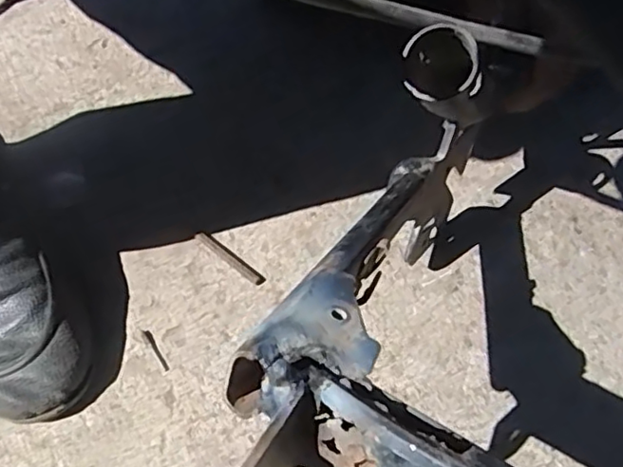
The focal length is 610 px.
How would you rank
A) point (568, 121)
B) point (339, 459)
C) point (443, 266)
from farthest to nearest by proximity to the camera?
point (568, 121)
point (443, 266)
point (339, 459)

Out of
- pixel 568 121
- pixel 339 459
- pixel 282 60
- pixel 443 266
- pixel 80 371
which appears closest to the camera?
pixel 339 459

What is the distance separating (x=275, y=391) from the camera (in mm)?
198

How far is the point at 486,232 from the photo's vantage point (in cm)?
45.0

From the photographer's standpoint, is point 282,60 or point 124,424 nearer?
point 124,424

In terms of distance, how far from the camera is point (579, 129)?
1.636ft

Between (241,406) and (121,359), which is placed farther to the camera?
(121,359)

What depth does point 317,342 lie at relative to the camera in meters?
0.209

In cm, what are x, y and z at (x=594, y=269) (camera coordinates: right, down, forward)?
(19.9, 2.5, 42.8)

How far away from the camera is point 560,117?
0.505m

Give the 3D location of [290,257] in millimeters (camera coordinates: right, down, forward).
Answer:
(-16, 18, 446)

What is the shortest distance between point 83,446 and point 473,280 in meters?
0.277

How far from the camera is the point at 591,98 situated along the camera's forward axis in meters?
0.514

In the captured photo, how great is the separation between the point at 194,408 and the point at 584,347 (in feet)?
0.834

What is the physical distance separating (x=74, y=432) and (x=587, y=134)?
440 mm

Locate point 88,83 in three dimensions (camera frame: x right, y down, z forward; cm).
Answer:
(-20.7, -14.0, 56.5)

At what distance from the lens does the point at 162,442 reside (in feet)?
1.222

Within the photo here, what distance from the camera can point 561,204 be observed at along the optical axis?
46.0cm

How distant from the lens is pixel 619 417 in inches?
14.38

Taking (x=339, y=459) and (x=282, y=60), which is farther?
(x=282, y=60)

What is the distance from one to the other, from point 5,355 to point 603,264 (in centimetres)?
40.2

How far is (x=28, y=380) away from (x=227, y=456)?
129 mm

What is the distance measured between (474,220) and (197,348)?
223mm
